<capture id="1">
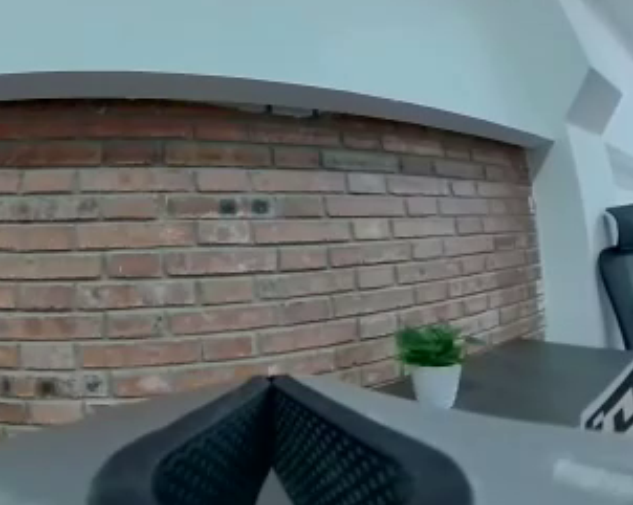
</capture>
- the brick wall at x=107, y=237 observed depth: 52 centimeters
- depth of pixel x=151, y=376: 55 centimeters
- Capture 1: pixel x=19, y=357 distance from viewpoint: 43 centimeters
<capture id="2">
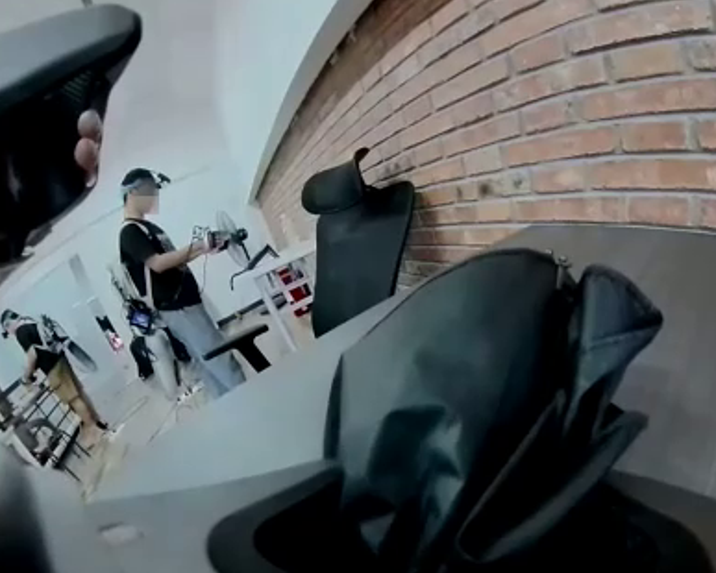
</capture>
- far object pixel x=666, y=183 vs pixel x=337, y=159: pixel x=337, y=159
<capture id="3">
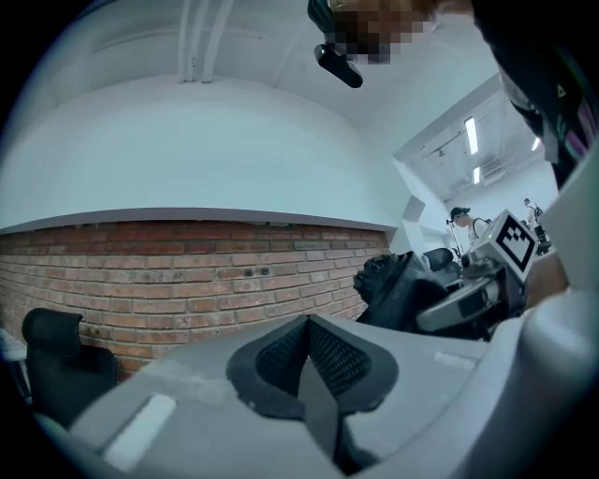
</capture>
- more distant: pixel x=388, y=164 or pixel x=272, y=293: pixel x=388, y=164
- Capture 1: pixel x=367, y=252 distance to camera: 77 centimeters
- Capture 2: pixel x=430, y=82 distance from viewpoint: 60 centimeters
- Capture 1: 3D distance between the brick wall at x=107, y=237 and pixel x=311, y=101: 51 centimeters
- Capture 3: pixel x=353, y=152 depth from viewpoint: 112 centimeters
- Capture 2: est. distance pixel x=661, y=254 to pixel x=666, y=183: 14 centimeters
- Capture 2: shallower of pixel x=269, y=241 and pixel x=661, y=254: pixel x=661, y=254
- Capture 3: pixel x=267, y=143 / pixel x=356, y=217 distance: 66 centimeters
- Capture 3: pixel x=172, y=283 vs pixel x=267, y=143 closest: pixel x=172, y=283
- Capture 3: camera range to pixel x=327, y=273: 74 centimeters
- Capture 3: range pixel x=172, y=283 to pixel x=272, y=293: 41 centimeters
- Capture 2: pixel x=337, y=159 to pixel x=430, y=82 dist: 66 centimeters
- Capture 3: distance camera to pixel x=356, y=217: 79 centimeters
